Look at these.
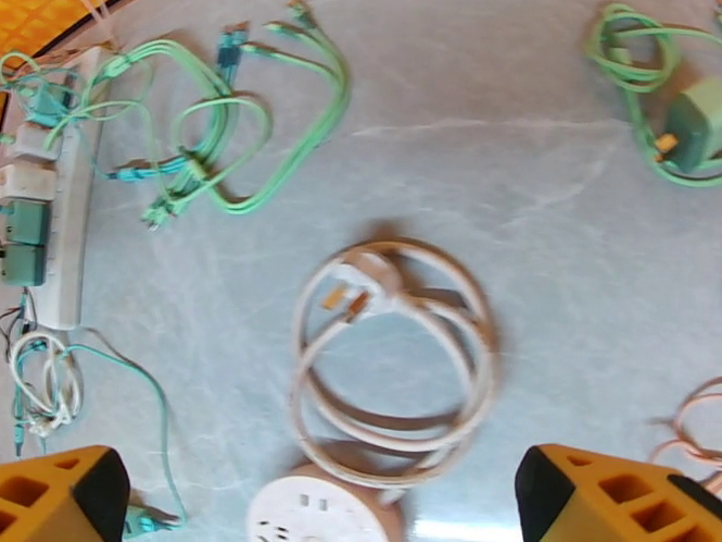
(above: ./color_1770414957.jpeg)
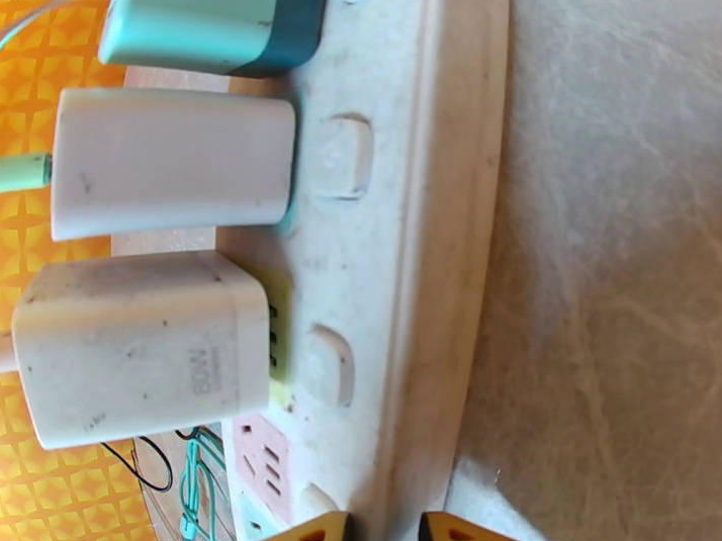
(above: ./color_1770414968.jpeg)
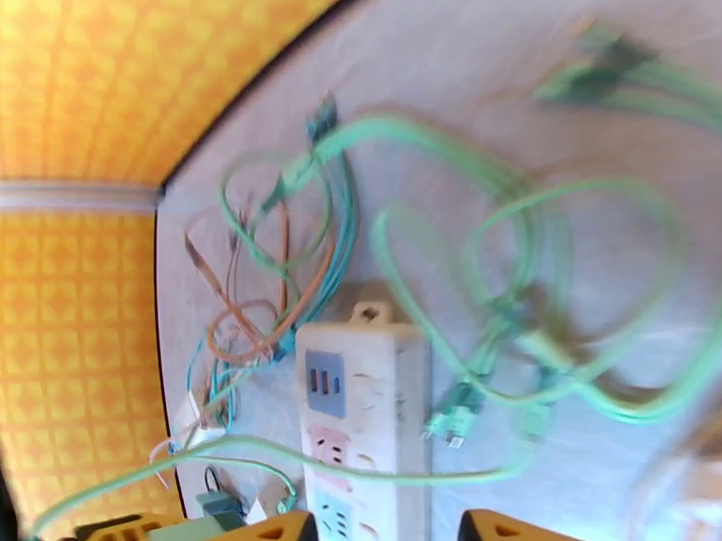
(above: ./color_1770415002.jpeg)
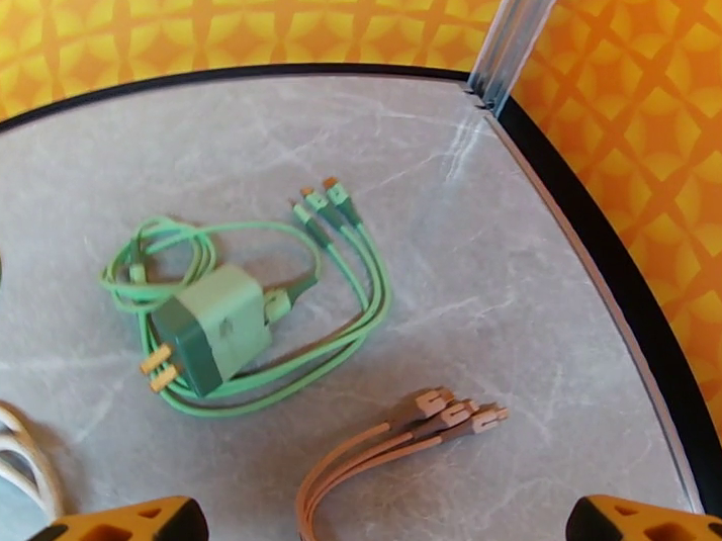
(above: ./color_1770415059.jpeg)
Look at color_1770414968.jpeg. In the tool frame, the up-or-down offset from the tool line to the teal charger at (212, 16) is 0.104 m up.
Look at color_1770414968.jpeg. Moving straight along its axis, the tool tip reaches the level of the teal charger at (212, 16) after 0.019 m.
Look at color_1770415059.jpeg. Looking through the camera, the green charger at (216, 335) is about 0.157 m away.
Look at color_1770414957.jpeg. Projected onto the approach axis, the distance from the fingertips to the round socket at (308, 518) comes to 0.077 m.
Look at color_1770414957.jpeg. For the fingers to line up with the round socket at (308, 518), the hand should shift 0.010 m left.
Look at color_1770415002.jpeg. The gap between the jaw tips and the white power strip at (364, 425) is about 0.117 m.
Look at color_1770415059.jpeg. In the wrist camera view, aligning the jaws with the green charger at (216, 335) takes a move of 0.069 m left and 0.001 m up.
